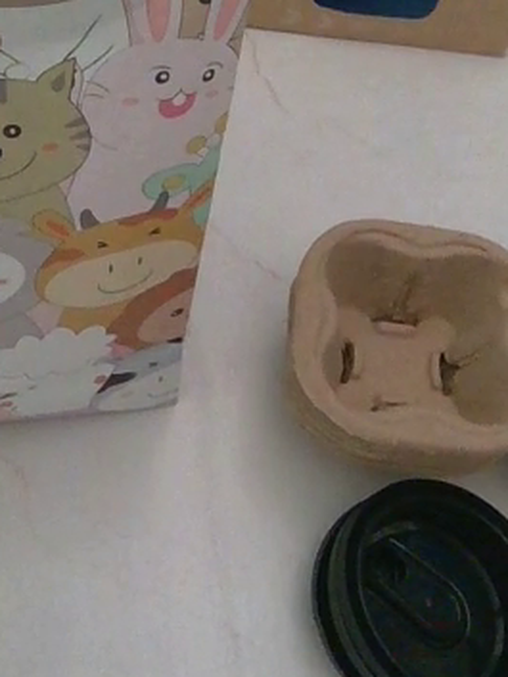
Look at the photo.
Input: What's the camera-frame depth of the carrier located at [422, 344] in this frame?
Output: 14.2 inches.
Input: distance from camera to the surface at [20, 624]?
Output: 11.9 inches.
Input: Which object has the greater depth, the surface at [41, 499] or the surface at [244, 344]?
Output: The surface at [244, 344].
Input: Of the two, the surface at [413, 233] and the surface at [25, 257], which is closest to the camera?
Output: The surface at [25, 257].
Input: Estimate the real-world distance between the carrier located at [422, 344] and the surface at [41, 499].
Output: 7.4 inches.
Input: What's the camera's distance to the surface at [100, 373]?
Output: 11.8 inches.
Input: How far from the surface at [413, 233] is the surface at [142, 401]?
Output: 5.6 inches.
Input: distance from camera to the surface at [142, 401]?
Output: 13.5 inches.
